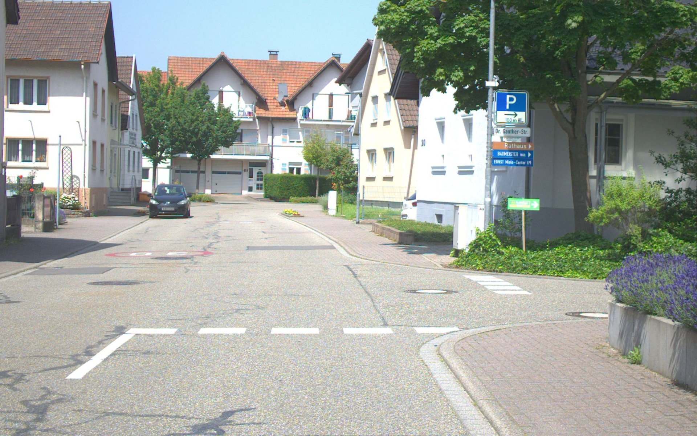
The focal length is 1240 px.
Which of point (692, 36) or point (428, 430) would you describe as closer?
point (428, 430)

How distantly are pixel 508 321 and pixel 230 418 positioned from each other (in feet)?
21.5

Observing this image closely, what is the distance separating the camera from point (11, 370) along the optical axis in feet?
32.8

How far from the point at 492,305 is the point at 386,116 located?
49.3 metres

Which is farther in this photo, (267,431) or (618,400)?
(618,400)

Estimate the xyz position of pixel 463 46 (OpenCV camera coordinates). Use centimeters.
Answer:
(223, -317, 2375)

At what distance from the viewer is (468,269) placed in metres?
22.6

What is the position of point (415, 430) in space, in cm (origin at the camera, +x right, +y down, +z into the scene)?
(43, 134, 774)

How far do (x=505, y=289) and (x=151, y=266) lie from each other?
7513mm

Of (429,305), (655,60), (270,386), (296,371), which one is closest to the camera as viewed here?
(270,386)

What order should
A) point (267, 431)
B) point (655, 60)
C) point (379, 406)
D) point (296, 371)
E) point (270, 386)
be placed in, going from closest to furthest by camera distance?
point (267, 431)
point (379, 406)
point (270, 386)
point (296, 371)
point (655, 60)

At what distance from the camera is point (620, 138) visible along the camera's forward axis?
102ft

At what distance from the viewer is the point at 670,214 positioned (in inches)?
1032

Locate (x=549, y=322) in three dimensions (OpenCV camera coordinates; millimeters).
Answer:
(2292, 1219, 14022)

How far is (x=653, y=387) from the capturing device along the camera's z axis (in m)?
9.25

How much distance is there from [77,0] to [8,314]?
4192 centimetres

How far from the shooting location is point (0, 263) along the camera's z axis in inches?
887

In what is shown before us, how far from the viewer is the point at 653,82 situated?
84.9ft

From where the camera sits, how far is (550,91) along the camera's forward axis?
24.2 m

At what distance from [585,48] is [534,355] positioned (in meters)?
13.3

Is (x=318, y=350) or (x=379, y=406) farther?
(x=318, y=350)

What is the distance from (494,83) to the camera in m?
25.7

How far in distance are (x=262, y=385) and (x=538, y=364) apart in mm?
2494
